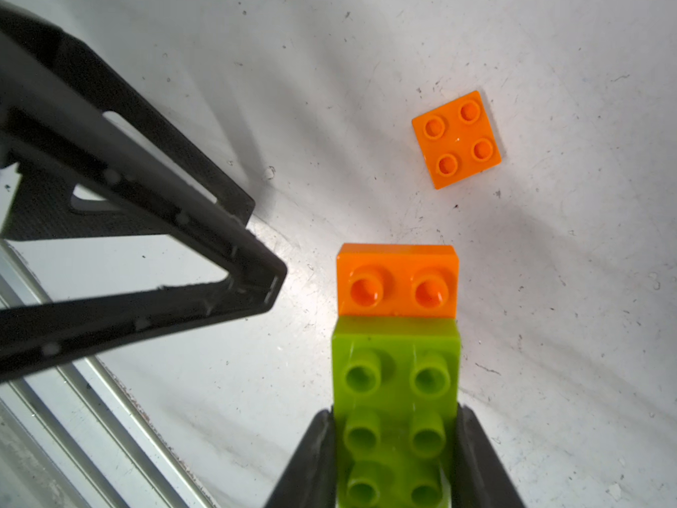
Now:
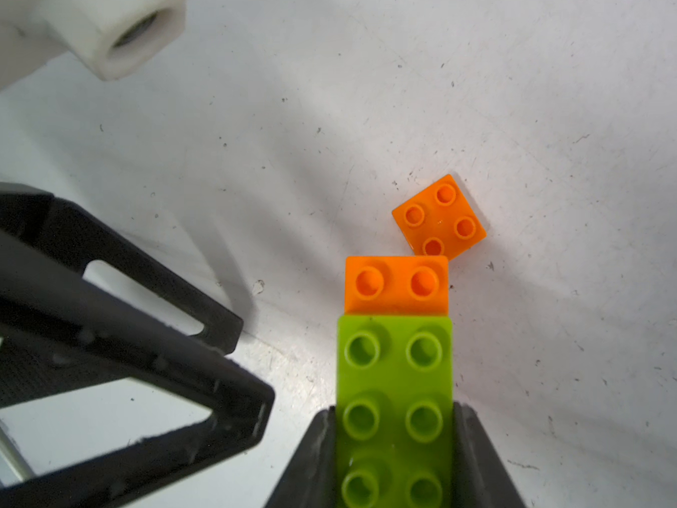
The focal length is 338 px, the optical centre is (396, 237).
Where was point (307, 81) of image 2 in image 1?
out of view
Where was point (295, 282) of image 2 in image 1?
[306, 174]
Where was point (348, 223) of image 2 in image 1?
[365, 124]
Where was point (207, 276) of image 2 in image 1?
[218, 152]
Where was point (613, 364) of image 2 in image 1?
[588, 301]
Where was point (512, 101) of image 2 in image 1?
[559, 21]
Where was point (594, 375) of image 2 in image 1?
[569, 308]
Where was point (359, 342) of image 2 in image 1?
moved
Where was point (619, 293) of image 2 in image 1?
[611, 240]
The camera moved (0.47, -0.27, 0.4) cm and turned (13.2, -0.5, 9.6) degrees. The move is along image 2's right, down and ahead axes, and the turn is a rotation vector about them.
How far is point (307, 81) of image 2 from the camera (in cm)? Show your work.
Match in image 1: out of view, so can't triangulate
Depth by eye ≈ 15.6 cm
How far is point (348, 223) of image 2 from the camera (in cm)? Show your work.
Match in image 1: (365, 124)
Lens distortion: small, but non-square pixels can throw off triangulation
Depth by eye ≈ 15.0 cm
